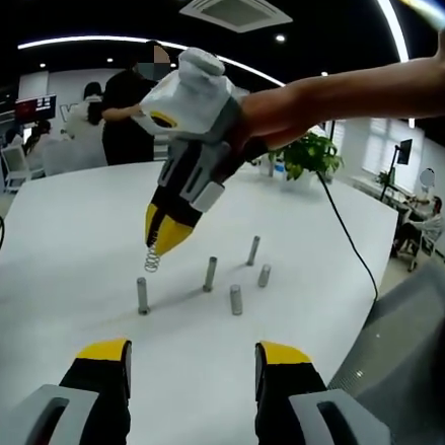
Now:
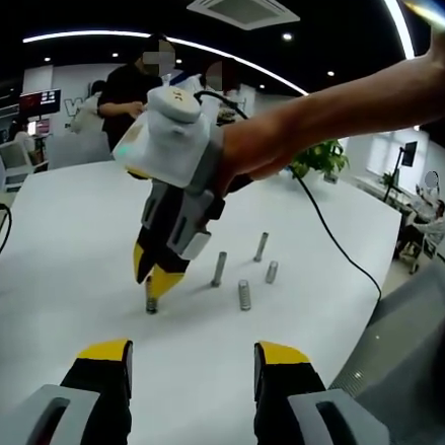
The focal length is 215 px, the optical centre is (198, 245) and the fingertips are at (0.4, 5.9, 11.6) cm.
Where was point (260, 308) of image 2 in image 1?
[253, 311]
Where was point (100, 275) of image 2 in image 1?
[97, 280]
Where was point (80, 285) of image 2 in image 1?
[76, 290]
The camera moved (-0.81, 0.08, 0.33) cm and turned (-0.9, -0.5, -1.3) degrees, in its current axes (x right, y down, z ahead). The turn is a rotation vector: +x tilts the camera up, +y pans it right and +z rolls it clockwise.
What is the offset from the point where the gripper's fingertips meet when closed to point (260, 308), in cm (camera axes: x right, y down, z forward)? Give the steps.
Match in image 1: (253, 311)
Lens distortion: small
With the camera's turn undone = (253, 311) rotated by (0.9, 0.5, 1.3) degrees = (253, 309)
Disparity in x = 253 − 260 = -7 px, too small to triangulate
Depth ≈ 29.6 cm
Right of the camera ≈ 9.1 cm
Down from the camera ≈ 9.2 cm
From the fingertips = (right, down, depth) − fingertips = (9.1, 9.2, 29.6) − (0.4, 5.9, 11.6) = (8.7, 3.3, 18.0) cm
Is that point where the fingertips would close? no
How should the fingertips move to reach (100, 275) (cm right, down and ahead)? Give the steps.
Match in image 1: (97, 280)
Lens distortion: too large to triangulate
Depth ≈ 31.6 cm
Right of the camera ≈ -15.5 cm
Down from the camera ≈ 4.7 cm
From the fingertips = (right, down, depth) − fingertips = (-15.5, 4.7, 31.6) − (0.4, 5.9, 11.6) = (-15.9, -1.2, 20.0) cm
Is that point where the fingertips would close? no
